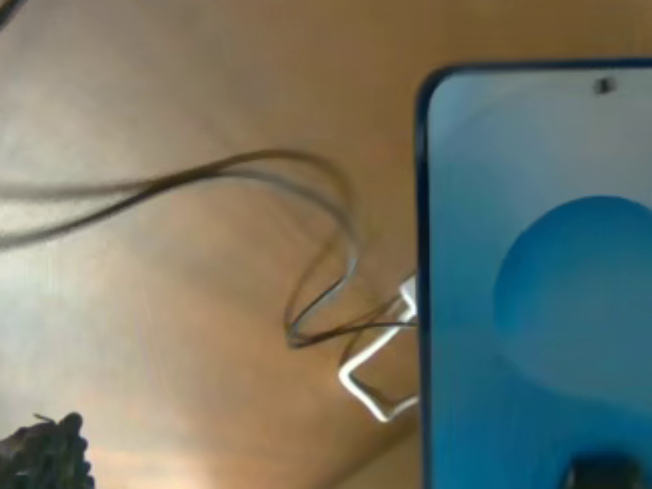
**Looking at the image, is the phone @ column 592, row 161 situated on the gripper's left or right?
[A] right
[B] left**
[A] right

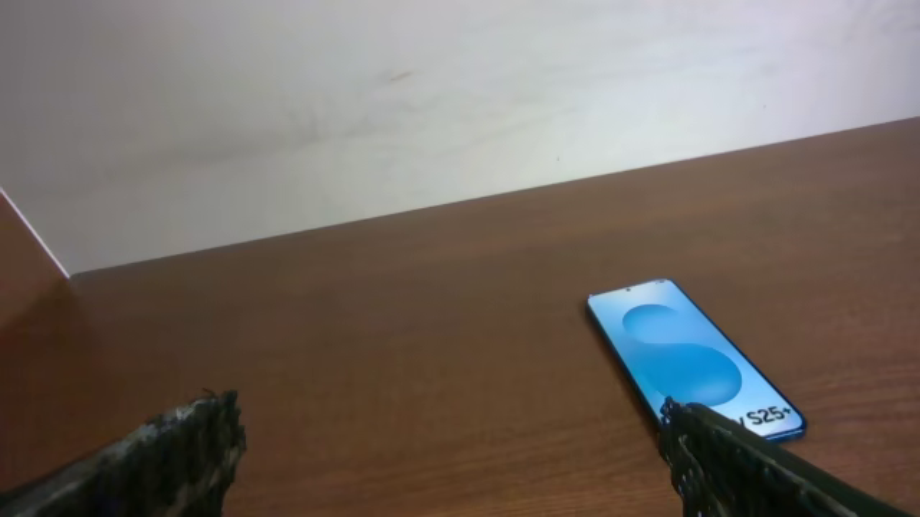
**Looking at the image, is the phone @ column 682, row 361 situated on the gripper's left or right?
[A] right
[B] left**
[A] right

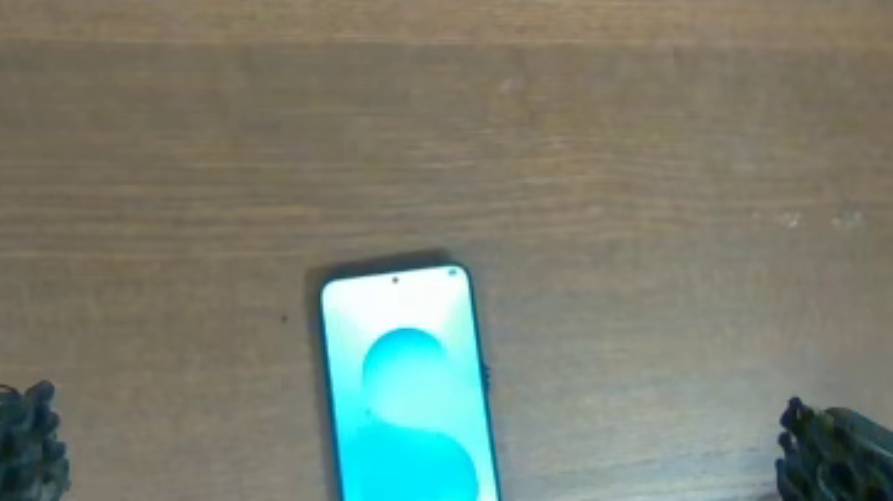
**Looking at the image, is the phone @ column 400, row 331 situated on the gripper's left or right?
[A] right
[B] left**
[B] left

